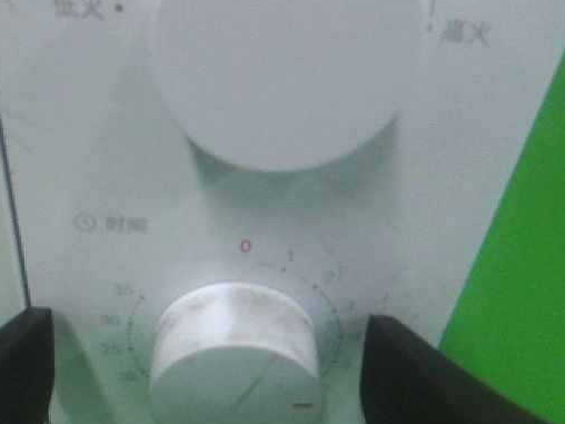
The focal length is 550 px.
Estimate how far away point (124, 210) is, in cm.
11.0
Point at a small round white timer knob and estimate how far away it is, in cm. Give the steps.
Location: (231, 365)
Edges: (150, 368), (320, 368)
Apparent size = 320 - 150 = 170 px
Real size ≈ 3.5 cm
Depth = focal length · real size / apparent size = 550 · 3.5 / 170 = 11.3 cm
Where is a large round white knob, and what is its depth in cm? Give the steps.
Location: (287, 59)
Edges: (154, 65), (415, 65)
Apparent size = 415 - 154 = 261 px
Real size ≈ 3.6 cm
Depth = focal length · real size / apparent size = 550 · 3.6 / 261 = 7.6 cm
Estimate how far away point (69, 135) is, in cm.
10.2
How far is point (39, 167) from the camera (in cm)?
10.5
